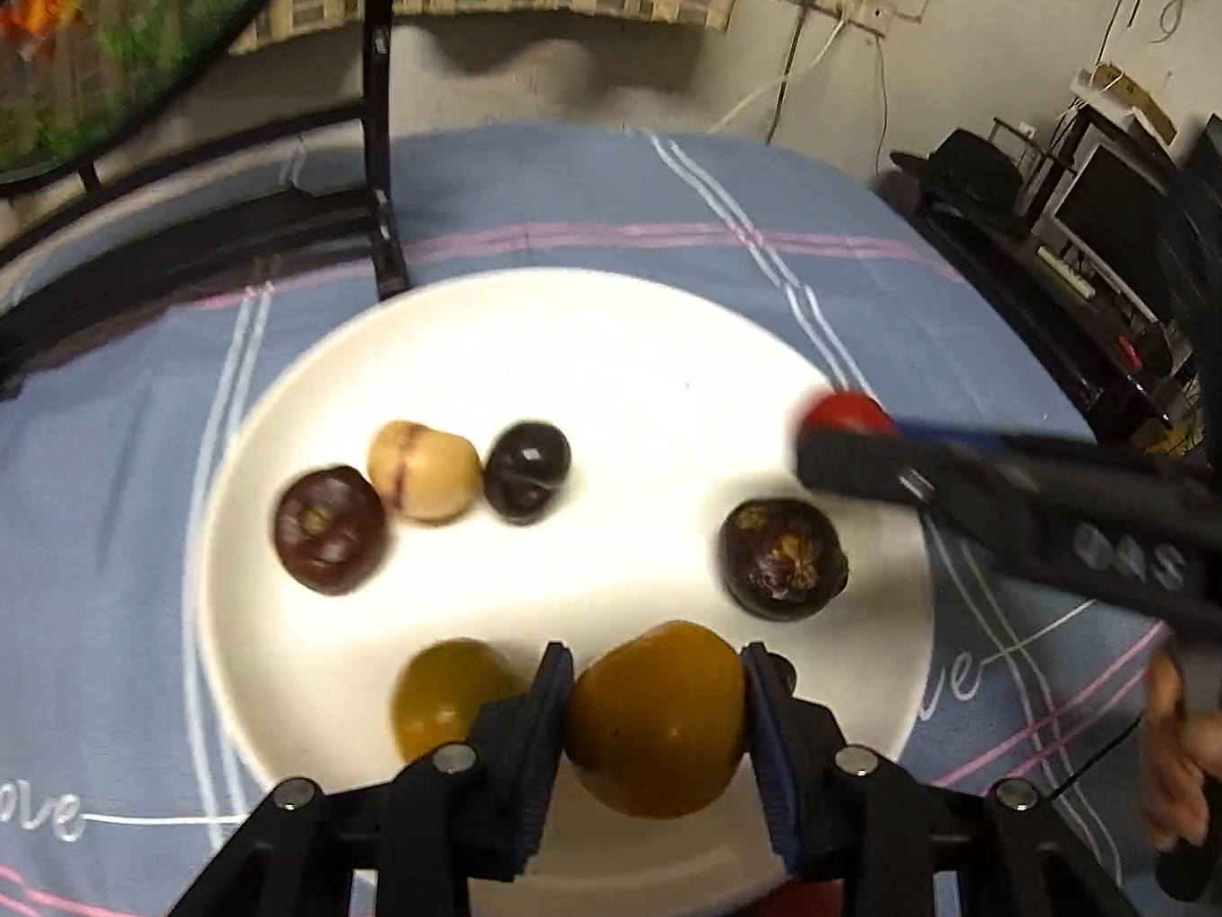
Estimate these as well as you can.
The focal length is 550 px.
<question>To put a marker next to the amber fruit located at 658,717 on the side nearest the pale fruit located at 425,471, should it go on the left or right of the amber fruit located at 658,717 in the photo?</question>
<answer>Left.</answer>
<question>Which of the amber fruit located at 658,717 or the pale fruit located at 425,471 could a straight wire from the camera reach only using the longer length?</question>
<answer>The pale fruit.</answer>
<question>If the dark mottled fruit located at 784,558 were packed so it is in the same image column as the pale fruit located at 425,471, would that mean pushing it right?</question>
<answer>No.</answer>
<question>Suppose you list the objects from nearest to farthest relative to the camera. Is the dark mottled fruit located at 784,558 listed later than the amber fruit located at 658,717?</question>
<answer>Yes.</answer>
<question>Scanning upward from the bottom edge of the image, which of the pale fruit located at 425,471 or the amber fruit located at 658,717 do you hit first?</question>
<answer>The amber fruit.</answer>
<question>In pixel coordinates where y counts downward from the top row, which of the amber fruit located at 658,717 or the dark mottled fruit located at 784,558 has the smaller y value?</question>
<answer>The dark mottled fruit.</answer>
